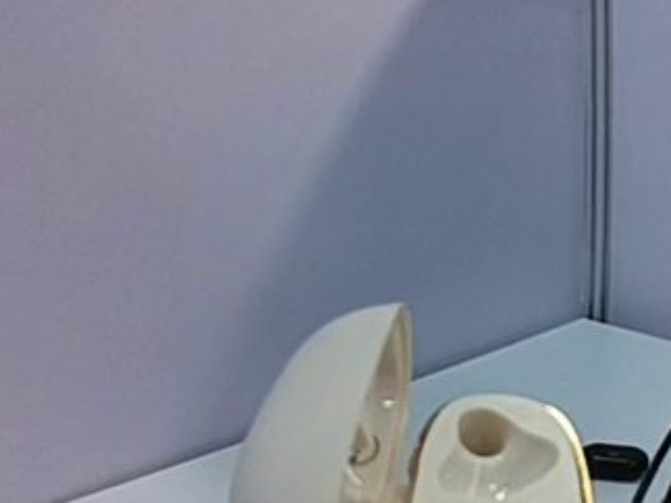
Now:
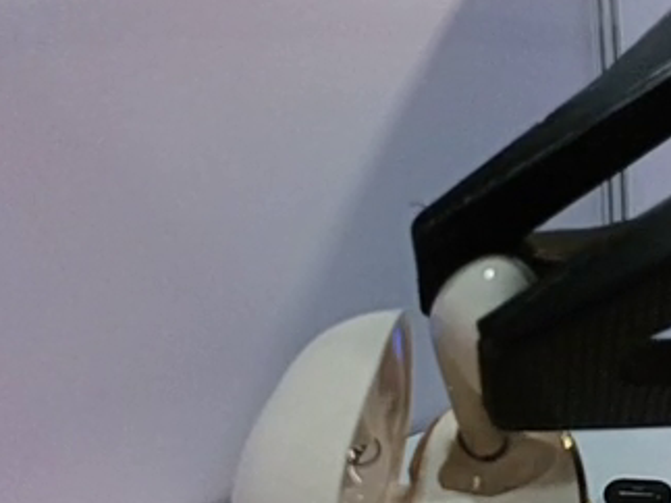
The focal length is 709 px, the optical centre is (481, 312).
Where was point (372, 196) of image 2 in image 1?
[355, 146]
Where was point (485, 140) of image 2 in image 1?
[472, 94]
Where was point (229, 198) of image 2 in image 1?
[209, 144]
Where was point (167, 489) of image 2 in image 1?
[137, 440]
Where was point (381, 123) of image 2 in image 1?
[367, 73]
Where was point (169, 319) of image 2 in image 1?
[144, 265]
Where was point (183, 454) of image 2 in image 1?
[155, 404]
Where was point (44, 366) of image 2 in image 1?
[15, 312]
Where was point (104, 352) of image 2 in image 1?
[77, 298]
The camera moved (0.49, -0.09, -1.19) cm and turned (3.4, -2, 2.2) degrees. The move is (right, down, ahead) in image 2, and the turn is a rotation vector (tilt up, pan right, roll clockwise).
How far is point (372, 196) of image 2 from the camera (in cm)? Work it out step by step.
Same point in image 1: (355, 146)
Lens distortion: small
Without the rotation = (355, 146) rotated by (-3.4, 2, -2.2) degrees = (376, 195)
Disparity in x = 376 − 372 = 4 px, too small to triangulate
Depth ≈ 78.7 cm
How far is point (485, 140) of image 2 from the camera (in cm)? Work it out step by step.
Same point in image 1: (472, 94)
Lens distortion: small
Without the rotation = (472, 94) rotated by (-3.4, 2, -2.2) degrees = (489, 139)
Disparity in x = 489 − 485 = 4 px, too small to triangulate
Depth ≈ 89.6 cm
